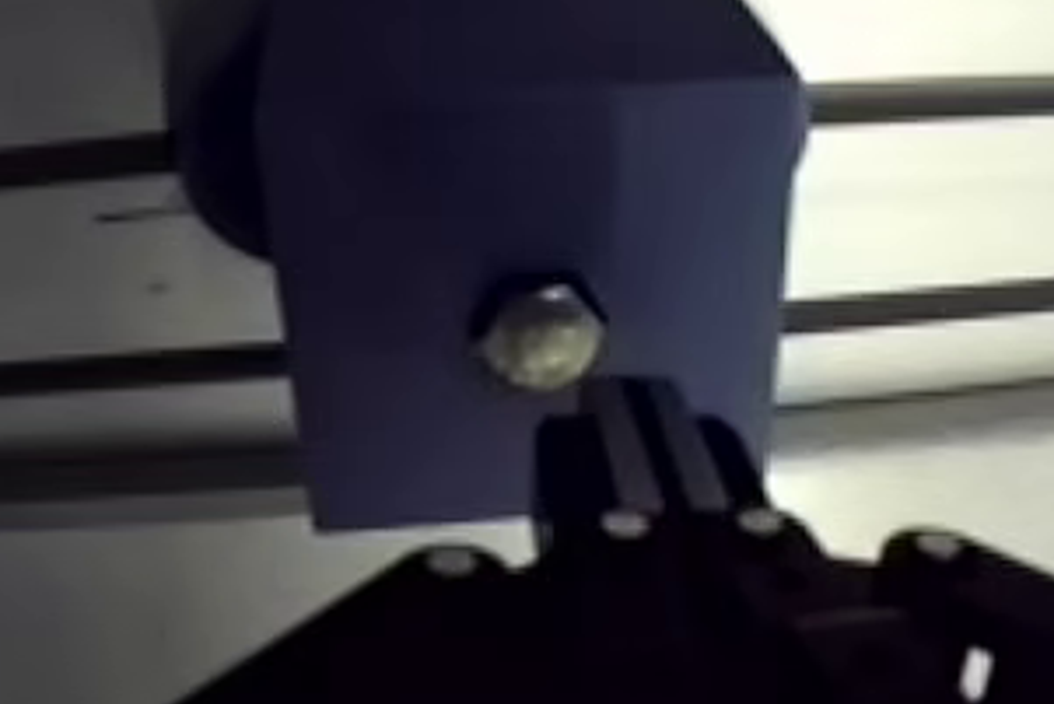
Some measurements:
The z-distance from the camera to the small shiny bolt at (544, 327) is 0.190 metres.
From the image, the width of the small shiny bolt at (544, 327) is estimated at 0.018 metres.
